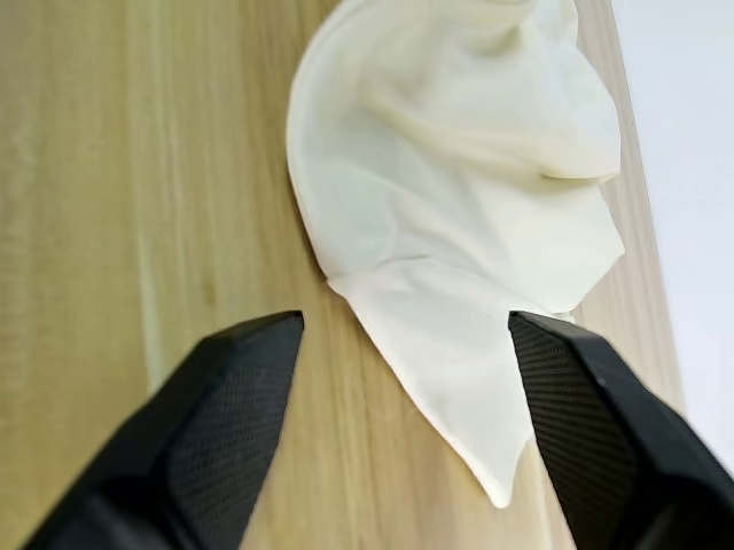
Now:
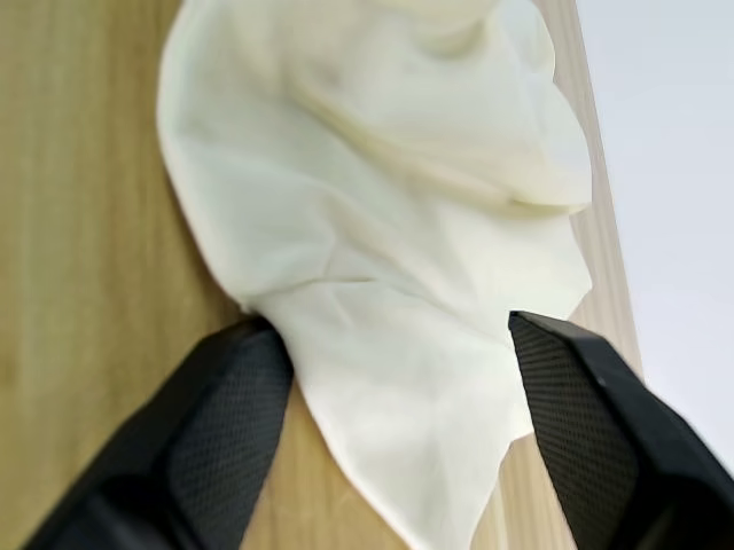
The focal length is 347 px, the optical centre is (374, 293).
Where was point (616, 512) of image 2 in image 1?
on the gripper
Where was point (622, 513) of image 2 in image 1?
on the gripper
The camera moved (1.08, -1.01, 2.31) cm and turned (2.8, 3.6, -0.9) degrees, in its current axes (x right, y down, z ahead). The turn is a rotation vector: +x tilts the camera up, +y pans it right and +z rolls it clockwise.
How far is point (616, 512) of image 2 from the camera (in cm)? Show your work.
In image 1: it moves with the camera, so can't triangulate
Depth ≈ 5.8 cm
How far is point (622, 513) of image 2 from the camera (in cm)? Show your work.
In image 1: it moves with the camera, so can't triangulate
Depth ≈ 5.7 cm
